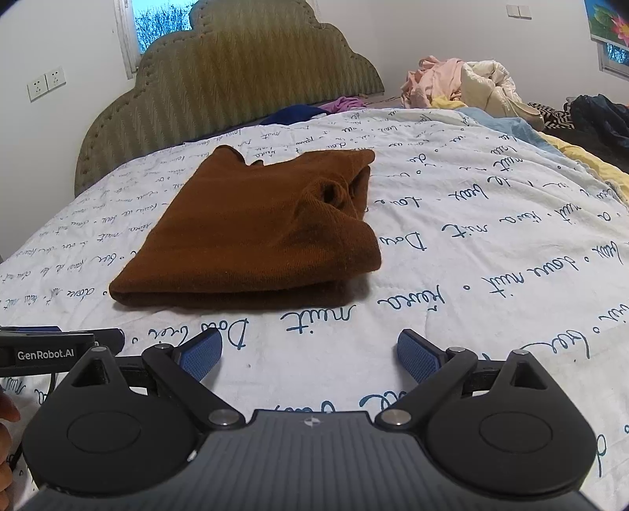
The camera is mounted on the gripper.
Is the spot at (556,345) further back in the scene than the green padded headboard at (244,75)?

No.

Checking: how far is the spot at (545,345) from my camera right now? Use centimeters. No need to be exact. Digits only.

12

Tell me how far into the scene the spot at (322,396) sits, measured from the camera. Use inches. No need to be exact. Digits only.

5

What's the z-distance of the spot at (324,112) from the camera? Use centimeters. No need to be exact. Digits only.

106

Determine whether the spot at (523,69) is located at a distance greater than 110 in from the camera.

No.

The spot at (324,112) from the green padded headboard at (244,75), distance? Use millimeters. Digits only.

529

